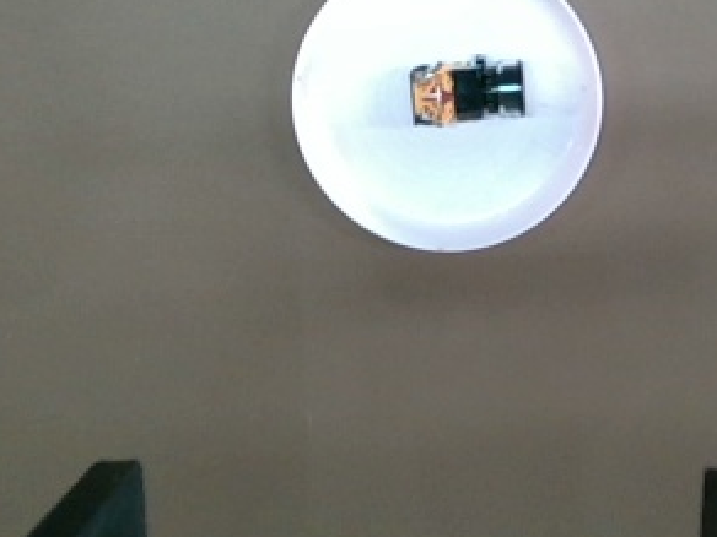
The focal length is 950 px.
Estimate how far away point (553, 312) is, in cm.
61.8
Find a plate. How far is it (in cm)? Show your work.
Location: (443, 190)
Edges: (293, 99), (600, 99)
Apparent size = 600 - 293 = 307 px
Real size ~ 18.4 cm
Distance from the camera = focal length * real size / apparent size = 950 * 18.4 / 307 = 56.9 cm
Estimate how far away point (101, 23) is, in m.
0.573
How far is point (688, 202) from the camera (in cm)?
60.3
